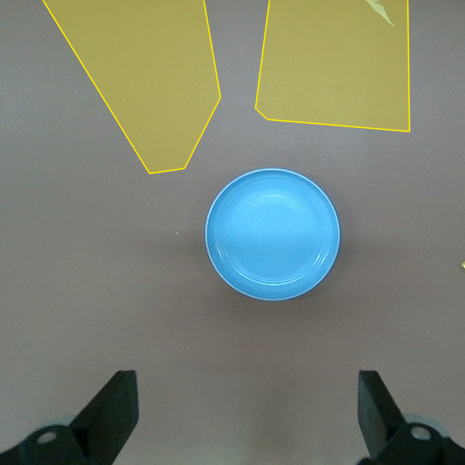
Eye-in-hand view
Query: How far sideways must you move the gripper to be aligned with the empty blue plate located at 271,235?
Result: Right by 9 millimetres
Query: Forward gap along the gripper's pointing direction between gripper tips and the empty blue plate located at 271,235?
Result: 408 millimetres
